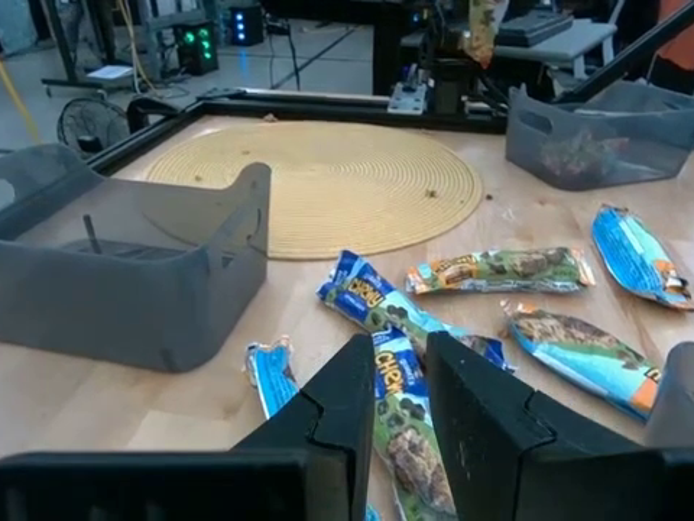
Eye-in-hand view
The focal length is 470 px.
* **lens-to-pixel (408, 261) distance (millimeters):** 375
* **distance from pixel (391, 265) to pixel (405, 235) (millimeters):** 48
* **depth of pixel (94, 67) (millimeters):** 3862
